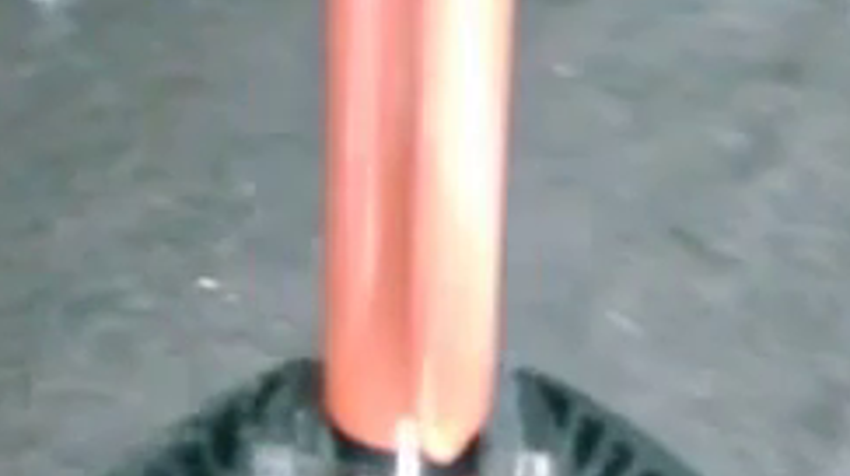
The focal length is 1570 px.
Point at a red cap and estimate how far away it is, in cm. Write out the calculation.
Pixel: (421, 124)
Opposite edges: (327, 138), (506, 140)
Apparent size = sqrt((506 - 327)^2 + (140 - 138)^2) = 179 px
Physical size: about 1.4 cm
Distance = focal length * physical size / apparent size = 1570 * 1.4 / 179 = 12.3 cm
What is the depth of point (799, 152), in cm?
17.9
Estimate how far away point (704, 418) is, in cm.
18.6
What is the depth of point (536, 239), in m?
0.178
